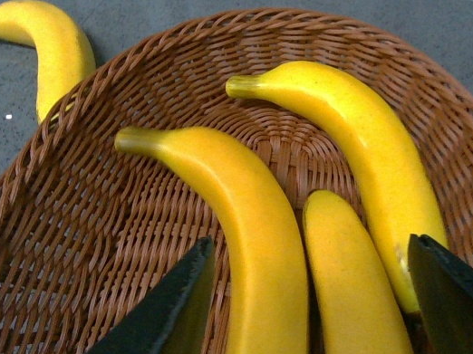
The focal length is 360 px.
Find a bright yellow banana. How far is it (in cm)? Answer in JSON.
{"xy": [366, 339], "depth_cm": 15.5}
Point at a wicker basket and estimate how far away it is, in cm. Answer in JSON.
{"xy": [86, 223], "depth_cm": 20.4}
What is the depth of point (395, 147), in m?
0.212
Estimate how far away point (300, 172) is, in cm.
24.7
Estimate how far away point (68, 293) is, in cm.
18.6
